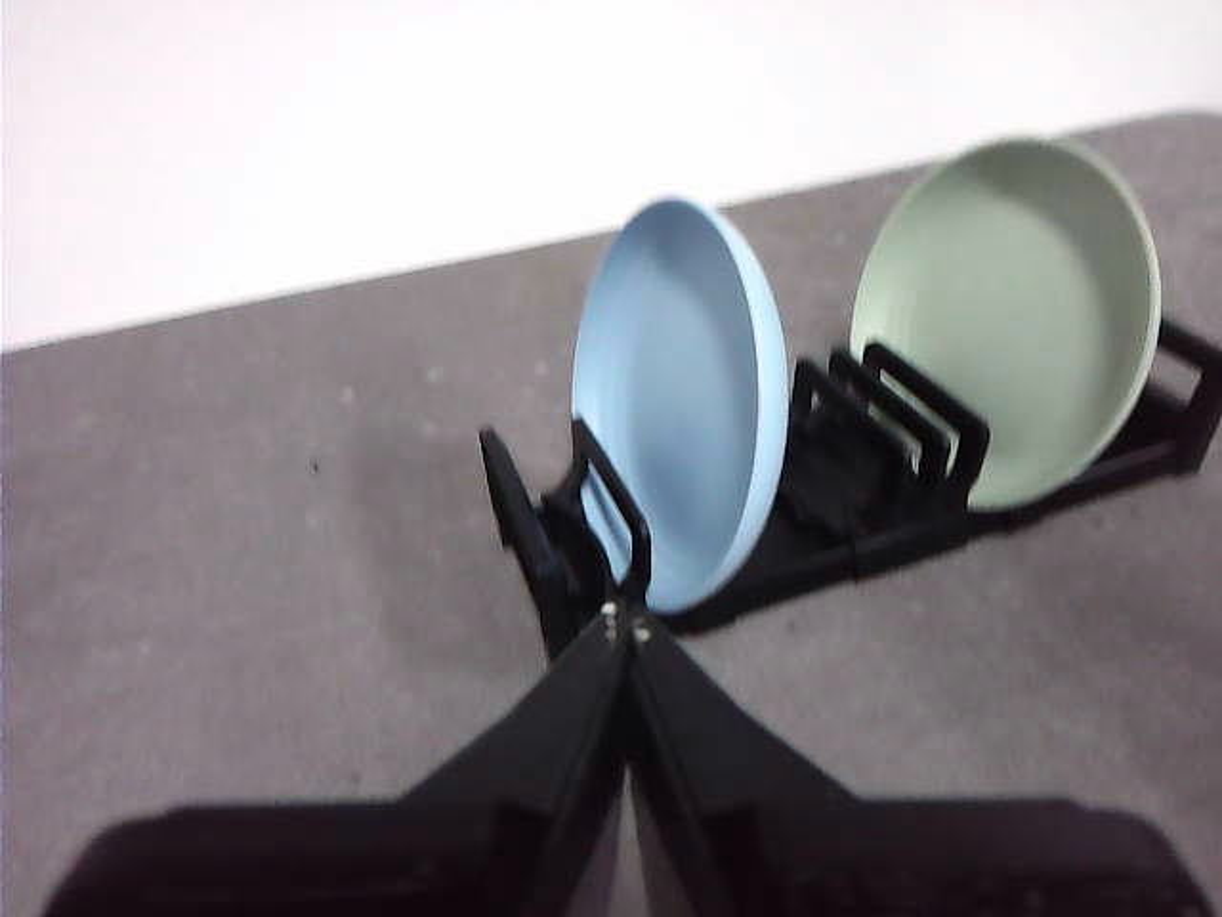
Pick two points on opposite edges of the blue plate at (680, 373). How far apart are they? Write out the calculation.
Physical span ≈ 19.0 cm
Opposite edges: (680, 199), (680, 608)
Apparent span = 608 − 199 = 409 px
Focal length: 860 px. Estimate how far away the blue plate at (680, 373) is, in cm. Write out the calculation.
Depth = focal length × physical span / apparent span = 860 × 19.0 / 409 = 40.0 cm
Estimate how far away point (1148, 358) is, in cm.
41.5
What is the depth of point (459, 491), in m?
0.541
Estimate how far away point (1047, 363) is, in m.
0.464
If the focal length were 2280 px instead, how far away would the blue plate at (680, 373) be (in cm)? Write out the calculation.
Depth = focal length × physical span / apparent span = 2280 × 19.0 / 409 = 105.9 cm
